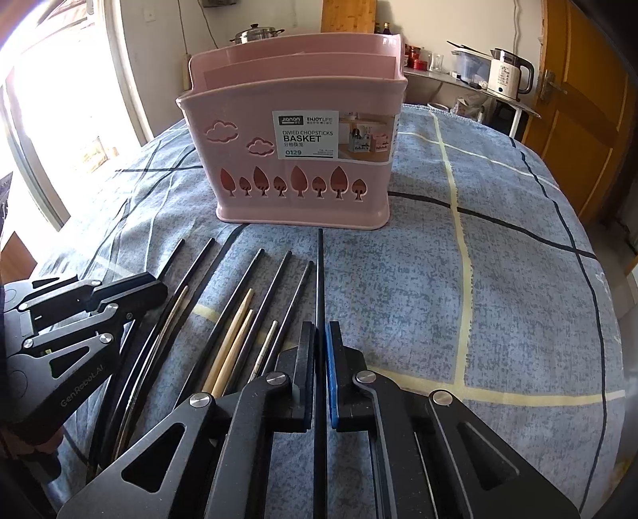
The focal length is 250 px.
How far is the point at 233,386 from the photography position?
0.370 ft

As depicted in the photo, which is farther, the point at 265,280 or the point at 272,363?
the point at 265,280

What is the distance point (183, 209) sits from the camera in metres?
0.203

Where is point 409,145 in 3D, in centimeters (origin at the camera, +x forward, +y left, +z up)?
(26.1, -11.4, 15.1)

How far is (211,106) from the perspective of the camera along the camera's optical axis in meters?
0.116

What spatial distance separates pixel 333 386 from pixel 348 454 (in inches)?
1.99

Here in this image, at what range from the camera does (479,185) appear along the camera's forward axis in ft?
0.683

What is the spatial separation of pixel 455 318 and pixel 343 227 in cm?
9.9

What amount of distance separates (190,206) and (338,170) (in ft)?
0.479

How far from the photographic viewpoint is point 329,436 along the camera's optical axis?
96 mm

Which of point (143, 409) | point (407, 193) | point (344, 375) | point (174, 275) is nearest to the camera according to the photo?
point (344, 375)

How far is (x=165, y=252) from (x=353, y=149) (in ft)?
0.529

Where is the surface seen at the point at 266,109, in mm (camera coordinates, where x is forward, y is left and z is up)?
(118, 29, 91)

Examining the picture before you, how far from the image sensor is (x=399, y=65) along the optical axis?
0.106 metres

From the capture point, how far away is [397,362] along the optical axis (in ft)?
0.380

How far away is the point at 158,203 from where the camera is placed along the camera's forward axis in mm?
218

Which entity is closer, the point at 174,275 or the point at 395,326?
the point at 395,326
